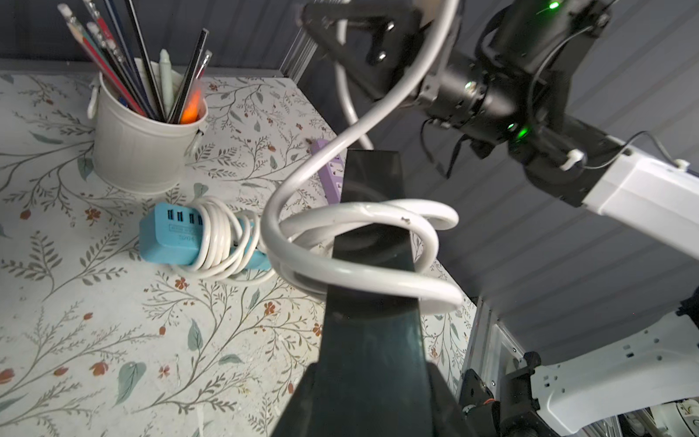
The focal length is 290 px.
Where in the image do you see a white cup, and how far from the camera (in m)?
[139, 149], 0.327 m

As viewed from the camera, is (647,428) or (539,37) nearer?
(539,37)

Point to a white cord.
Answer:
(404, 215)

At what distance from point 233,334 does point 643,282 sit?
28.84 inches

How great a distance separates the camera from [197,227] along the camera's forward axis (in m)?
0.330

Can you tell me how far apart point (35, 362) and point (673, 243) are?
21.48 inches

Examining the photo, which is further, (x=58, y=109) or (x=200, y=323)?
(x=58, y=109)

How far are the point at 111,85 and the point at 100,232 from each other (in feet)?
0.467

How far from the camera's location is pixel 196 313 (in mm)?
344

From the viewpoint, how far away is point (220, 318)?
356 millimetres

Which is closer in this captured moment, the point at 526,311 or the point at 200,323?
the point at 200,323

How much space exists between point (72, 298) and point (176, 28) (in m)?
0.416

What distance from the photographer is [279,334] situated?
38.5 cm

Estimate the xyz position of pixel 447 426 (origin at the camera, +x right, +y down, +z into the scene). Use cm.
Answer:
(2.3, 4.6, 6.9)

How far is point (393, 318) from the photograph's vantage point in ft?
0.287

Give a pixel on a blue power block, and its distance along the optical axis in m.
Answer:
[172, 234], 0.307 m

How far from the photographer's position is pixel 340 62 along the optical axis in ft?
0.743

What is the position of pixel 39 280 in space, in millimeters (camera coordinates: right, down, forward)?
(-277, 51, 286)

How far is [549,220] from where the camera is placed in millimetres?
588

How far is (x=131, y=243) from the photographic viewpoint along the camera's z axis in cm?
34.4
